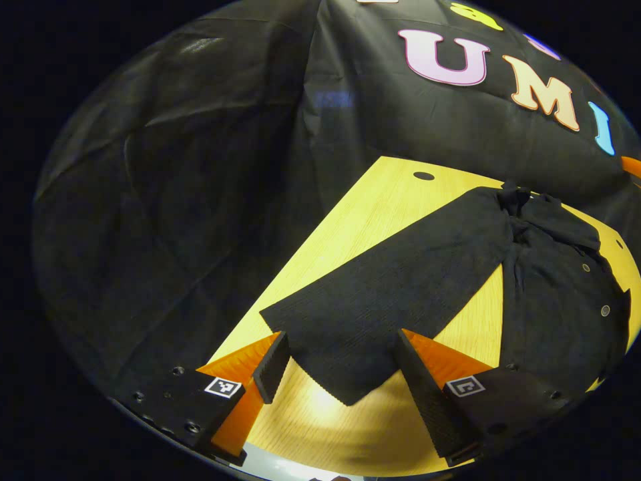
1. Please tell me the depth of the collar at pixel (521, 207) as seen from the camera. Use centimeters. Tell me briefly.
The camera is 24.3 cm from the collar at pixel (521, 207).
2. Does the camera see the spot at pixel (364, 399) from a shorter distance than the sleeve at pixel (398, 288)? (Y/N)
Y
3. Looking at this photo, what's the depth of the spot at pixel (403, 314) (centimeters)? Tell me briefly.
The camera is 17.3 cm from the spot at pixel (403, 314).
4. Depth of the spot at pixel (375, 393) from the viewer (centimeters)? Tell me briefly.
I'd estimate 11.4 cm.
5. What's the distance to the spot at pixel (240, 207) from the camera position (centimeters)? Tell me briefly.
Depth: 48.5 cm.
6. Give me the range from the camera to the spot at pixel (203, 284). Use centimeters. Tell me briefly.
Maybe 40.5 cm.
